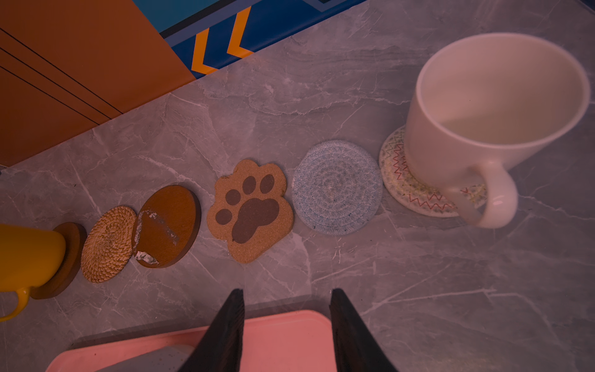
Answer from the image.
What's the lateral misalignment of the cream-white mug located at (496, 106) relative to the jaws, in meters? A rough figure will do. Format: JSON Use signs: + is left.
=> {"left_m": -0.16}
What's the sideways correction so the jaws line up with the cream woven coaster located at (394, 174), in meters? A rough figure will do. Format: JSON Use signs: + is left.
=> {"left_m": -0.12}
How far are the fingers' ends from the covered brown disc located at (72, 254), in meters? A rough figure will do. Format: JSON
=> {"estimate_m": 0.42}
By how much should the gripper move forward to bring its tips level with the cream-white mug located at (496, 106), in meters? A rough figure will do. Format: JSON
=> {"estimate_m": 0.11}
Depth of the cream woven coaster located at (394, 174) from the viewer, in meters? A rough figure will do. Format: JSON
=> {"estimate_m": 0.23}
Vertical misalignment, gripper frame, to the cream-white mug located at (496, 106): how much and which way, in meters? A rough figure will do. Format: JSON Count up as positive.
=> {"up_m": 0.06}
